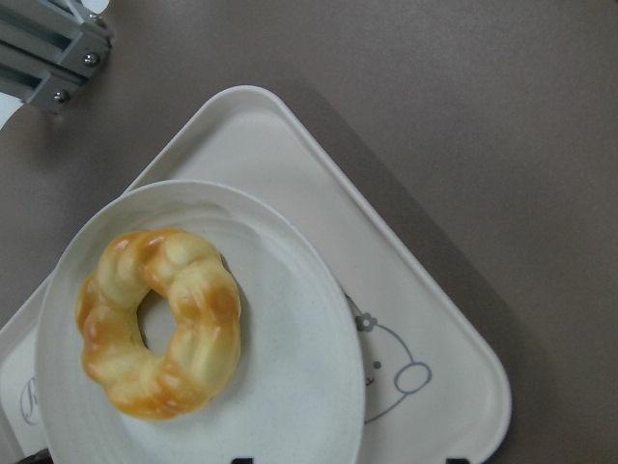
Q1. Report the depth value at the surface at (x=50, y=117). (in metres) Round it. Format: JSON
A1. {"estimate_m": 0.31}

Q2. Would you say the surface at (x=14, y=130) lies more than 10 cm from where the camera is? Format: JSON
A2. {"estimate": true}

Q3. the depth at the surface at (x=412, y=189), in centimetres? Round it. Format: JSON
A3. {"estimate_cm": 21}

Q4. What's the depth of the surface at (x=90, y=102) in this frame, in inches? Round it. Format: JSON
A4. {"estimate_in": 11}

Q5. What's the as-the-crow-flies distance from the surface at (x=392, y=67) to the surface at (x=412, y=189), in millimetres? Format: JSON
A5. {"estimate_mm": 61}

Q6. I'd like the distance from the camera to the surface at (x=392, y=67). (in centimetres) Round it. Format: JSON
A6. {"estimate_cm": 22}

